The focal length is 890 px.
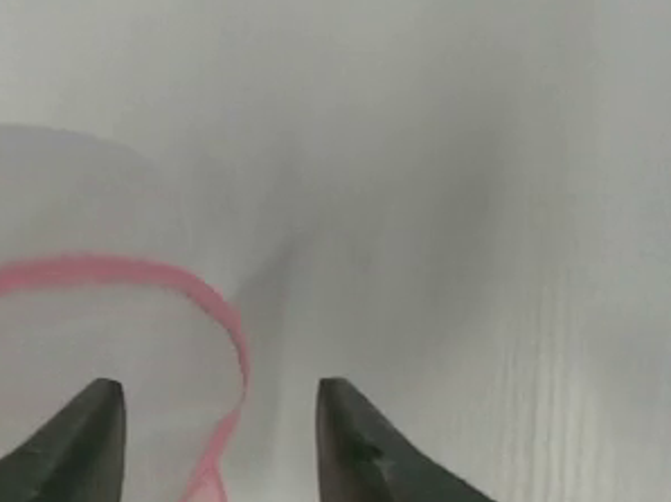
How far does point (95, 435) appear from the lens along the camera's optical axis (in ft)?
0.371

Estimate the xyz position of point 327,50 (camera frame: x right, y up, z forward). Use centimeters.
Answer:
(-0.4, 8.3, 36.8)

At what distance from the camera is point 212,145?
38.9cm

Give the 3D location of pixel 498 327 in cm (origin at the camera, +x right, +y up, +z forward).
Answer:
(5.9, -2.8, 33.2)

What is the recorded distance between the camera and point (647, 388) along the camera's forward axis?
31.0cm

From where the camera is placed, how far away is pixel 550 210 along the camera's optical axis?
1.074 ft

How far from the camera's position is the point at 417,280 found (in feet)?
1.138

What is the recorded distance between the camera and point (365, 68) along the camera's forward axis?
14.19 inches

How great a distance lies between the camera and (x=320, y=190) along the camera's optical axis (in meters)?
0.366

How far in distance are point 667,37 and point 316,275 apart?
0.508 feet

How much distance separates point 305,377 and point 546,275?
105mm

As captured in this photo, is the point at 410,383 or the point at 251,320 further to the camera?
the point at 251,320

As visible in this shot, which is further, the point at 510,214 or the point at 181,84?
the point at 181,84

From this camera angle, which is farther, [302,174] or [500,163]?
[302,174]

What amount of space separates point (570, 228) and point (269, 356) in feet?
0.433

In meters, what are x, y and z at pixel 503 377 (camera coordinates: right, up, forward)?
(0.061, -0.046, 0.331)

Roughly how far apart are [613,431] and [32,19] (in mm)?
332

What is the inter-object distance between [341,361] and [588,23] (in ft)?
0.512

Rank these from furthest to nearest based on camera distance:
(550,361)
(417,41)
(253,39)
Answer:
(253,39) > (417,41) > (550,361)

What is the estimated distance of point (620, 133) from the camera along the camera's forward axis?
0.319m

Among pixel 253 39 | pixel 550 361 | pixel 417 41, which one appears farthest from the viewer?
pixel 253 39

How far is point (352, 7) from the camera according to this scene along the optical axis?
1.197 ft

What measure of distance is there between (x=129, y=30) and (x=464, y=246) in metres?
0.192
